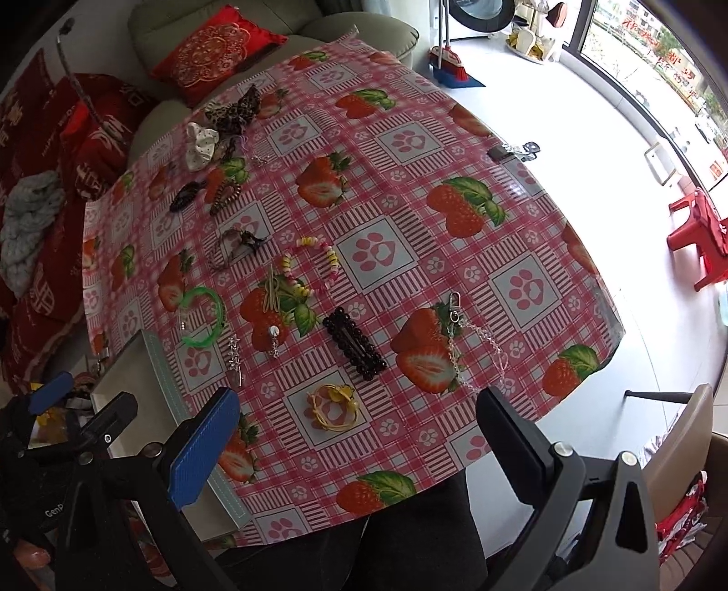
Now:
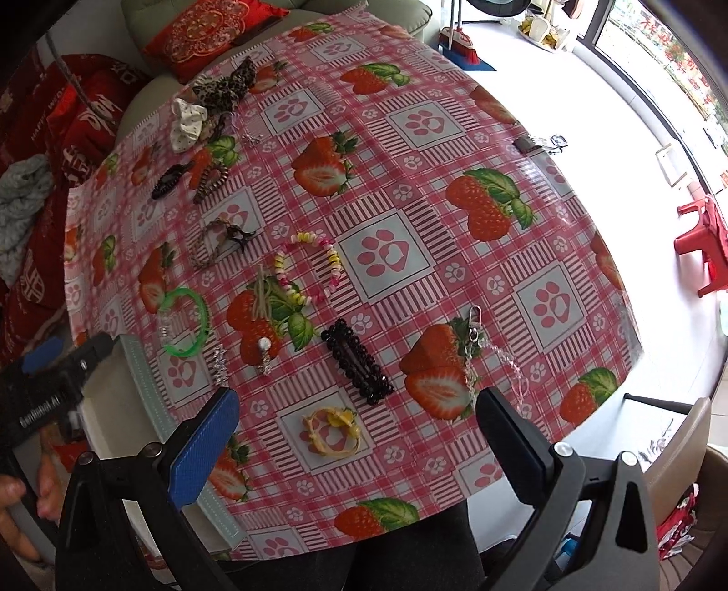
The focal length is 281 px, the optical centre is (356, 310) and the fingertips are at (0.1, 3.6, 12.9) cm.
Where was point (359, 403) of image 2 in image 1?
[356, 380]
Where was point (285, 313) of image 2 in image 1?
[292, 305]
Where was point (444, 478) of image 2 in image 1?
[437, 450]
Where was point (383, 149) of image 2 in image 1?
[372, 166]
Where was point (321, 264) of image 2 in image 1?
[322, 263]
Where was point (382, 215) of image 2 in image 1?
[372, 220]
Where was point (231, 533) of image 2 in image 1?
[238, 514]
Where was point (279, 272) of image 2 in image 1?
[287, 270]
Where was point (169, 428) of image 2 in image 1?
[184, 415]
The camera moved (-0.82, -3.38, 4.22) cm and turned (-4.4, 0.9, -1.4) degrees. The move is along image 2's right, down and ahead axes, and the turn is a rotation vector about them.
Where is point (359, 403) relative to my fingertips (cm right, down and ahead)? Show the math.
Match in image 1: (356, 380)
Lens distortion: small
Corrected for the turn = (356, 380) rotated by (4.4, -0.9, 1.4) degrees = (350, 357)
Disparity in y = 357 − 403 = -46 px
Pixels from centre = 357 − 310 = 47 px
Depth = (focal length × move down − pixels from centre × move ahead) ÷ disparity = (281 × (-3.38) − 47 × 4.22) ÷ (-46) = (-949.78 − 198.34) ÷ (-46) = -1148.12 ÷ (-46) = 25.0 cm
Right of the camera ≈ 0.2 cm
Down from the camera ≈ 8.6 cm
Offset = (right, down, depth) − fingertips = (0.2, 8.6, 25.0) − (0.1, 3.6, 12.9) = (0.1, 5.0, 12.1) cm
Between the fingers? no
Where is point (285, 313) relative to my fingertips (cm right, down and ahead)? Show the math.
Match in image 1: (292, 305)
Lens distortion: small
Corrected for the turn = (292, 305) rotated by (4.4, -0.9, 1.4) degrees = (287, 282)
Disparity in y = 282 − 313 = -31 px
Pixels from centre = 282 − 310 = -28 px
Depth = (focal length × move down − pixels from centre × move ahead) ÷ disparity = (281 × (-3.38) − (-28) × 4.22) ÷ (-31) = (-949.78 − (-118.16)) ÷ (-31) = -831.62 ÷ (-31) = 26.8 cm
Right of the camera ≈ -6.9 cm
Down from the camera ≈ 0.4 cm
Offset = (right, down, depth) − fingertips = (-6.9, 0.4, 26.8) − (0.1, 3.6, 12.9) = (-7.0, -3.2, 13.9) cm
Between the fingers? no
